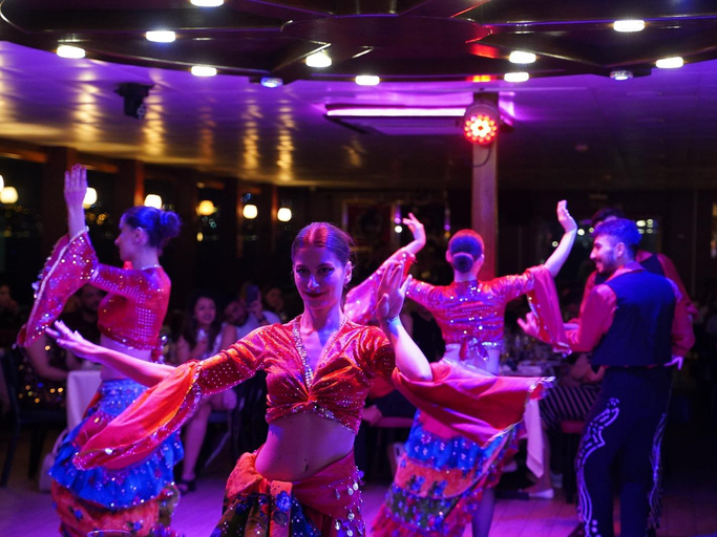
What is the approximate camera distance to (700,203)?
17555 millimetres

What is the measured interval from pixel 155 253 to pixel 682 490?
4121 millimetres

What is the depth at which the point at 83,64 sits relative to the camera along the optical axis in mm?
5960

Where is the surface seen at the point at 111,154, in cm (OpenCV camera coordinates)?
(-315, -146, 1240)

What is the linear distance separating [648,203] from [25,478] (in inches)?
551

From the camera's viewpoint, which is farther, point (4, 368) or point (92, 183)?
point (92, 183)

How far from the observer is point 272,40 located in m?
5.26

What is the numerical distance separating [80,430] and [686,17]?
316 cm

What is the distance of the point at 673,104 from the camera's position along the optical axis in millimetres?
7233

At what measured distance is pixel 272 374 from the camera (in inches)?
101

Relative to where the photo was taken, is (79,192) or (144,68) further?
(144,68)

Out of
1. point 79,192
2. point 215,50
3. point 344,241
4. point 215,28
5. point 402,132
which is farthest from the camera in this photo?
point 402,132

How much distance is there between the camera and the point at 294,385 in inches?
99.8

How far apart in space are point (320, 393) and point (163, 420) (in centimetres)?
52

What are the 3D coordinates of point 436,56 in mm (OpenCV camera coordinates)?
(445, -1217, 5549)

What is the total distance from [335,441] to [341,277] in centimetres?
43

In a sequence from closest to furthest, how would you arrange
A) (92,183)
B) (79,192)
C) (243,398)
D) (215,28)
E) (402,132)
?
(79,192)
(215,28)
(243,398)
(402,132)
(92,183)

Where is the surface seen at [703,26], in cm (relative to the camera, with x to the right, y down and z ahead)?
(172, -121, 483)

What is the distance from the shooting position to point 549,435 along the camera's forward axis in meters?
6.66

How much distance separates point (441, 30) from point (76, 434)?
7.55ft

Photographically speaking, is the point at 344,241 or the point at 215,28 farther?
the point at 215,28

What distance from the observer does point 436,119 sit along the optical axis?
24.3ft

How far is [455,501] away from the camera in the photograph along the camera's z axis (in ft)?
14.4
